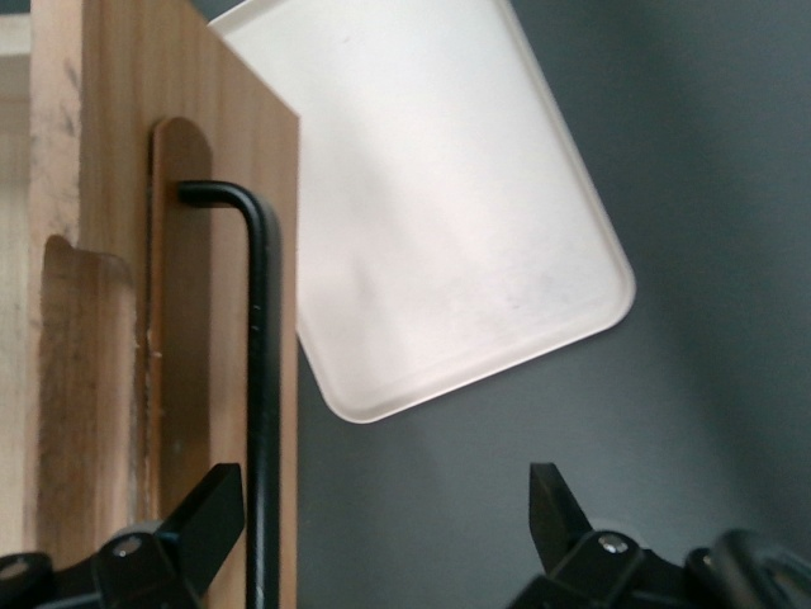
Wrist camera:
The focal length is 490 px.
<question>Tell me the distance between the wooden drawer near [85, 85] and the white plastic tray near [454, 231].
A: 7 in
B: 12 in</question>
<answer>B</answer>
